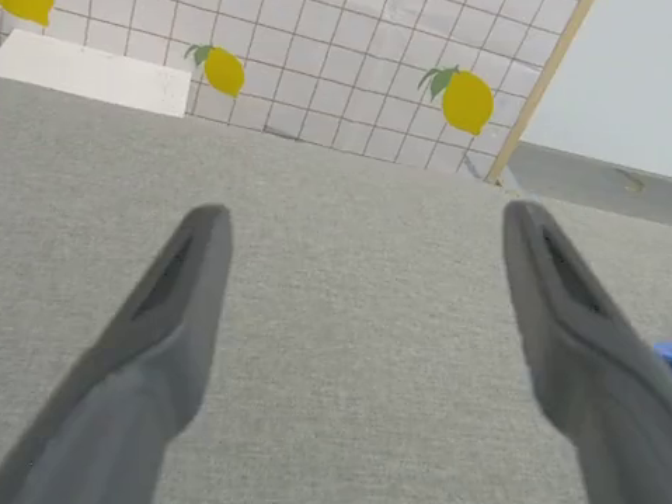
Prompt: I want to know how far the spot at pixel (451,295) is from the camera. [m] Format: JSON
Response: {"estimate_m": 0.328}

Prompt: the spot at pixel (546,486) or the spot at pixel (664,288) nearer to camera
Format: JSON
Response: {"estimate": "spot at pixel (546,486)"}

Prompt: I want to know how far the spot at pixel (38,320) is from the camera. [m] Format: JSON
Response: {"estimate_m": 0.243}

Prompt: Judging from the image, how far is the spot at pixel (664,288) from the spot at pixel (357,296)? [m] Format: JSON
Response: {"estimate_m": 0.204}

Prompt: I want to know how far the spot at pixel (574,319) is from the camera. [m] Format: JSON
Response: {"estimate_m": 0.099}

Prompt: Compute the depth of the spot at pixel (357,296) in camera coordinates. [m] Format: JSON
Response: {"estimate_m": 0.306}

